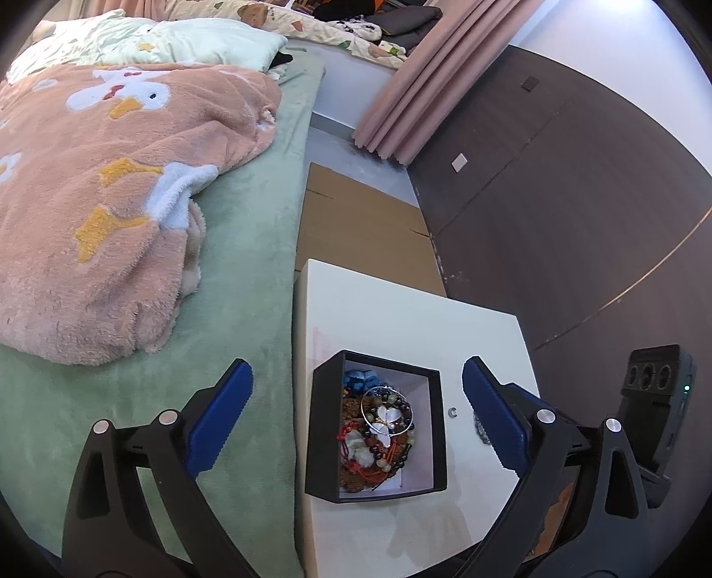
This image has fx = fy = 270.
**Who's closer to the camera, the green bed located at (249,276) or the spot at (384,362)? Tell me briefly.**
The spot at (384,362).

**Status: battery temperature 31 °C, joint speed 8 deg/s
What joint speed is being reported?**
8 deg/s

**Taking depth into account, what's the distance between the black jewelry box located at (378,427) and the green bed located at (249,276) (centimeters)? Tell me briefly.**
Straight line: 19.4 cm.

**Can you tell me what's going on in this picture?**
A gripper with blue pads is held over a white table with an open box of jewelry on it, beside a bed in a bedroom.

**I'd like the distance from the camera to the spot at (497,166). (in centimeters) Answer in a sentence.**
It's roughly 105.9 cm from the lens.

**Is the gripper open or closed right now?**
It's open.

**Work out how far the black jewelry box located at (378,427) is from the camera's viewpoint. (in centimeters) Answer in a sentence.**
Its depth is about 21.6 cm.

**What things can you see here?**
I can see a bed, a fluffy blanket, a pillow, a white table, an open box of bracelets and beads, flattened cardboard, a curtain and a dark wall.

